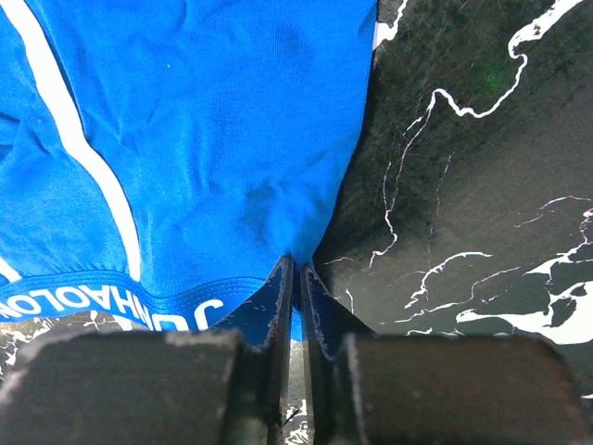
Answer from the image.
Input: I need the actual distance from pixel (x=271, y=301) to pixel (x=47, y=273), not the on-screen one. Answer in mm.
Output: 160
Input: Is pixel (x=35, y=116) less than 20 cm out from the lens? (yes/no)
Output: yes
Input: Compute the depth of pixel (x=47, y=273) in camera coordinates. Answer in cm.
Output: 19.4
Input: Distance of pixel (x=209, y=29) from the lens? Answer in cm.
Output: 11.0
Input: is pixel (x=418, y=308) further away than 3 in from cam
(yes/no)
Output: yes
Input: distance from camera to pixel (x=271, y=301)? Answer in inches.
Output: 4.0
